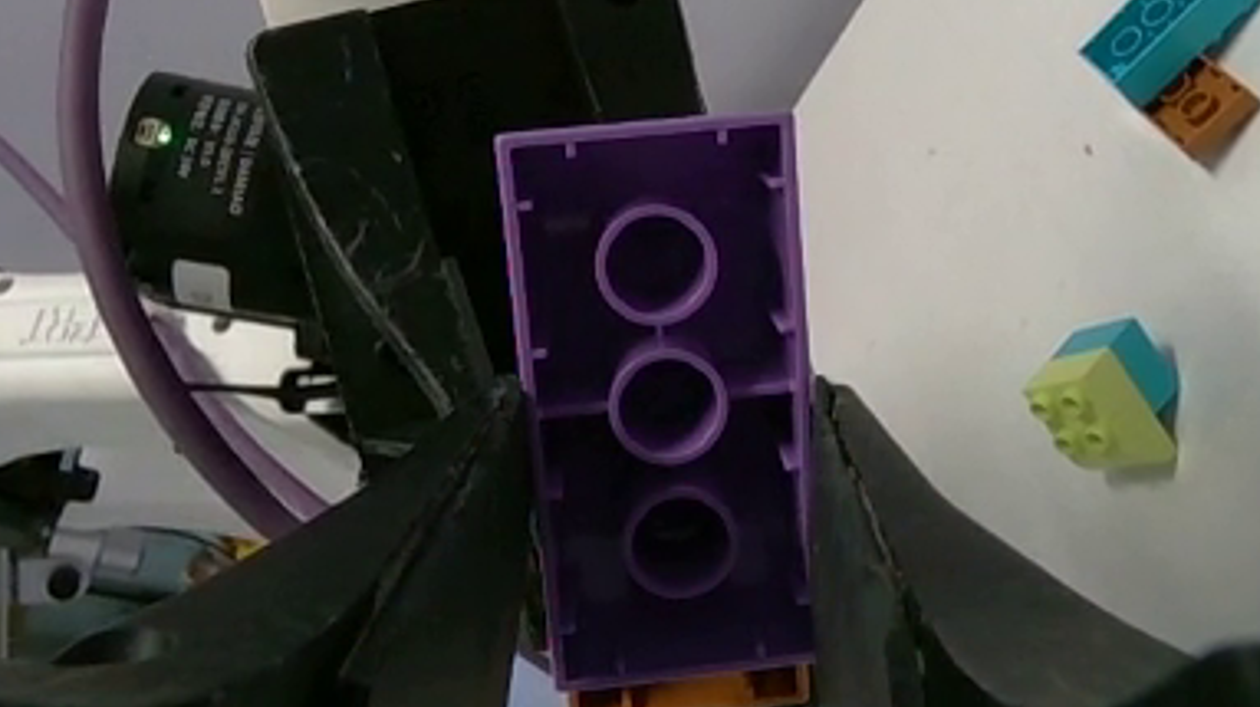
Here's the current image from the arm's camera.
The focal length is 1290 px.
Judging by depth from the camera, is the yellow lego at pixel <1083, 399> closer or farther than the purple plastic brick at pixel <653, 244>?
farther

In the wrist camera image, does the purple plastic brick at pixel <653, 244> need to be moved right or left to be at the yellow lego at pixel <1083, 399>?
right

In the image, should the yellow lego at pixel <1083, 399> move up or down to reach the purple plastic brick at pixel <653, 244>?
up

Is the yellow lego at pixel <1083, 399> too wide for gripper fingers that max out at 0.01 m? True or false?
True.

